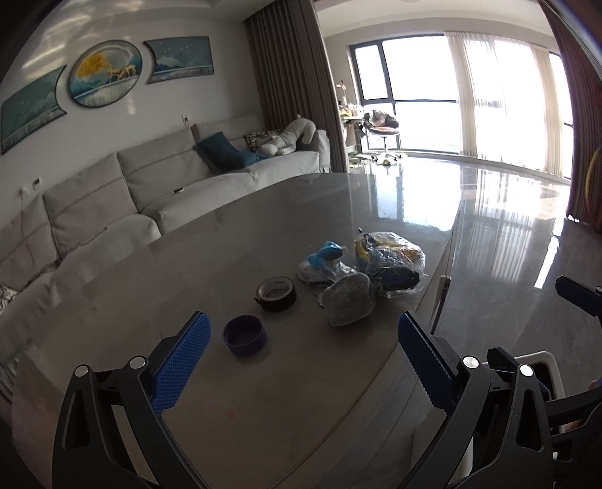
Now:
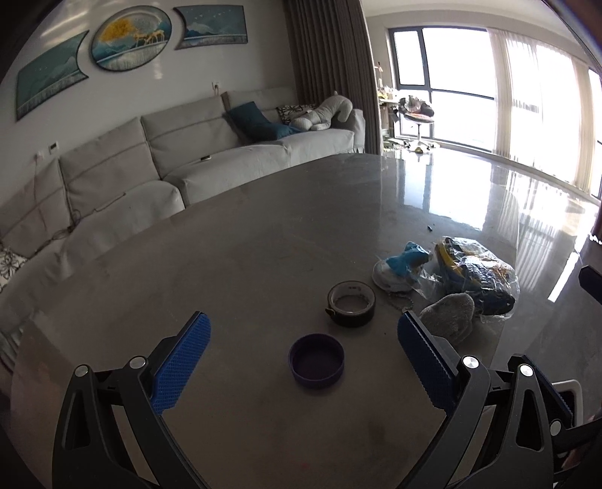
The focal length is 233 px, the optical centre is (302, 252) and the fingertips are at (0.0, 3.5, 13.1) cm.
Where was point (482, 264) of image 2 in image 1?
[388, 249]
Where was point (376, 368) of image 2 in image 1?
[292, 339]
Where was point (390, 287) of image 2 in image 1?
[309, 279]
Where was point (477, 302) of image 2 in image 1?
[374, 279]
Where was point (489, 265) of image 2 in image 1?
[395, 249]
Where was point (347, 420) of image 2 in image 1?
[266, 378]
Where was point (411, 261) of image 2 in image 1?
[324, 256]
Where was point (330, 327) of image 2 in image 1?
[260, 312]
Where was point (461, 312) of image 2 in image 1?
[354, 287]
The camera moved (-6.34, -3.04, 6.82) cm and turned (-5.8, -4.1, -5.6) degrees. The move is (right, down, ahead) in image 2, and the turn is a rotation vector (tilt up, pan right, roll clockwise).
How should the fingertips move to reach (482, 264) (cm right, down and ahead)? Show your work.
Match in image 1: (388, 249)
Lens distortion: too large to triangulate
Depth by eye ≈ 18.6 cm
Right of the camera ≈ 18.6 cm
Down from the camera ≈ 1.2 cm
From the fingertips = (right, down, depth) - fingertips = (18.6, 1.2, 18.6) - (0.0, 3.5, 13.1) = (18.6, -2.3, 5.5) cm
Would closing now pinch that exact spot? no
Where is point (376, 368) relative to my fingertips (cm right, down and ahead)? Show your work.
Match in image 1: (292, 339)
Lens distortion: too large to triangulate
Depth by eye ≈ 16.9 cm
Right of the camera ≈ 6.2 cm
Down from the camera ≈ 9.6 cm
From the fingertips = (right, down, depth) - fingertips = (6.2, 9.6, 16.9) - (0.0, 3.5, 13.1) = (6.2, 6.1, 3.8) cm
Would closing now pinch that exact spot? no
